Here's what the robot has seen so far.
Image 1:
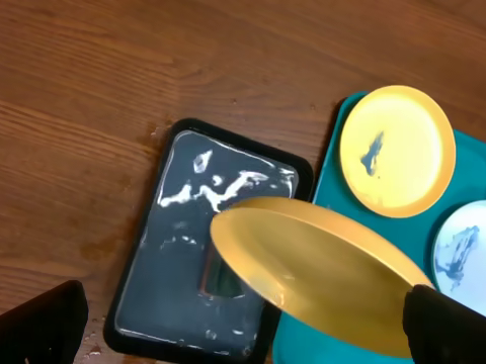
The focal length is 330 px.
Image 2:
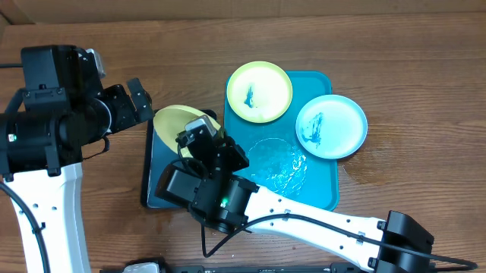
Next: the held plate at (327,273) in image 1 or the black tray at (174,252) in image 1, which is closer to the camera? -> The held plate
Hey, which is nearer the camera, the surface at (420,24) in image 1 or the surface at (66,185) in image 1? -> The surface at (66,185) in image 1
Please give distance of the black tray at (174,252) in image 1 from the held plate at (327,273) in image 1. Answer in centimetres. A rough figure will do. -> 20 cm
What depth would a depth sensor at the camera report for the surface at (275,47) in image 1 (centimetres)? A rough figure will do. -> 46 cm
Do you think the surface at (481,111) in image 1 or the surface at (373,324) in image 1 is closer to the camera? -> The surface at (373,324) in image 1
